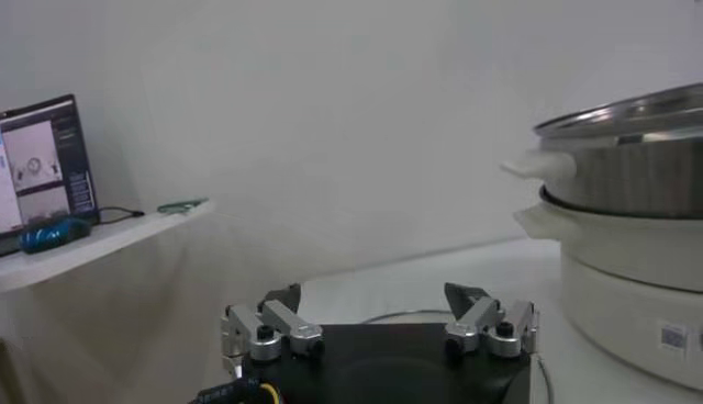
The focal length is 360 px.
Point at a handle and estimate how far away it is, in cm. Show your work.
Pixel: (550, 166)
Edges: (501, 165), (576, 165)
Apparent size = 576 − 501 = 75 px
Real size ≈ 7.0 cm
Depth = focal length × real size ÷ apparent size = 360 × 7.0 ÷ 75 = 33.6 cm
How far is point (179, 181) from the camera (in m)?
0.76
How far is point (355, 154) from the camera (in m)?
0.70
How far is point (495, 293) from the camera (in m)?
0.51
